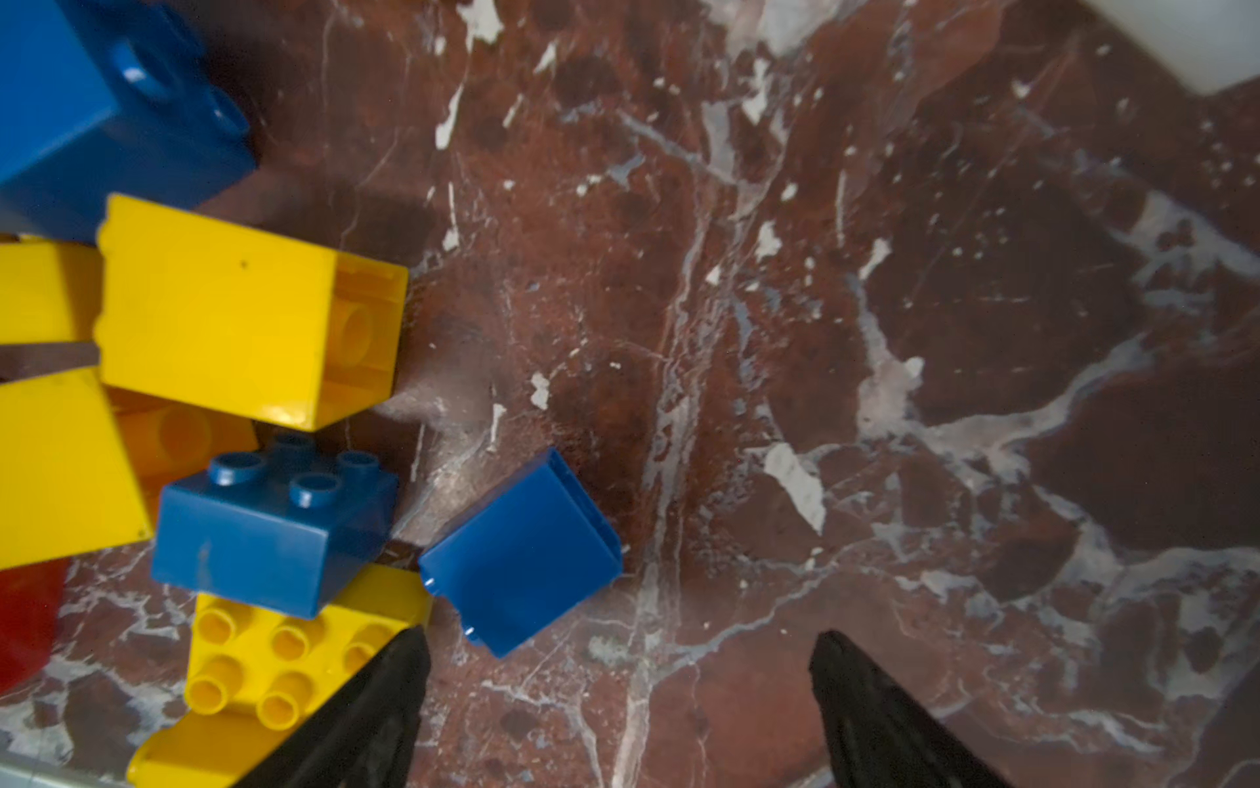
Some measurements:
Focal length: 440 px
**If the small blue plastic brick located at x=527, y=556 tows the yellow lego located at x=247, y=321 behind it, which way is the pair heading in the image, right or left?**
Right

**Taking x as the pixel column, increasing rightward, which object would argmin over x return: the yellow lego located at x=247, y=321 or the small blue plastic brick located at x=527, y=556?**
The yellow lego

